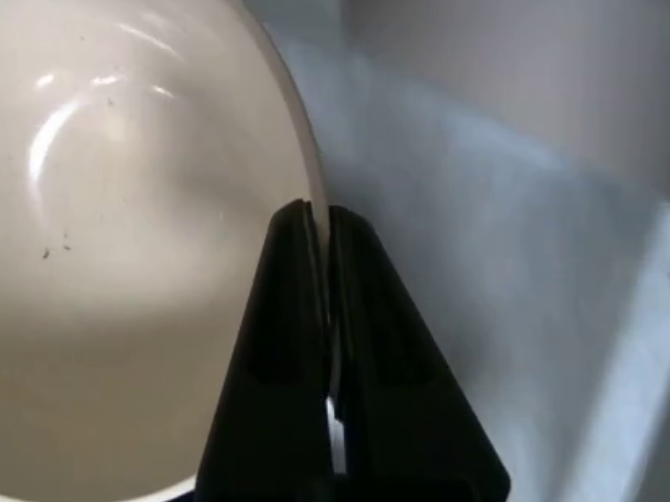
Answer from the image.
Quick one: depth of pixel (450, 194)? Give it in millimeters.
628 millimeters.
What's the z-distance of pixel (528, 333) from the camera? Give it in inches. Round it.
25 inches.
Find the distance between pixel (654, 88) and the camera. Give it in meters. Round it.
0.48 meters.
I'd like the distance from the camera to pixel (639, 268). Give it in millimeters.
620 millimeters.
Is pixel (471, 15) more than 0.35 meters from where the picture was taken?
Yes.
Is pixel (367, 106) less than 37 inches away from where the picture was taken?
Yes.
